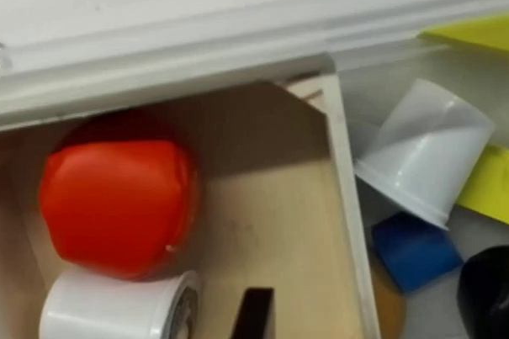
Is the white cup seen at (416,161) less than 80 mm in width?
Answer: yes
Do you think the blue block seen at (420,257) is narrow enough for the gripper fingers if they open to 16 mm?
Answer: no
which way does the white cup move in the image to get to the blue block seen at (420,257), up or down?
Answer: down
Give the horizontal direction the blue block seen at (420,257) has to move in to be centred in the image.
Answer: left
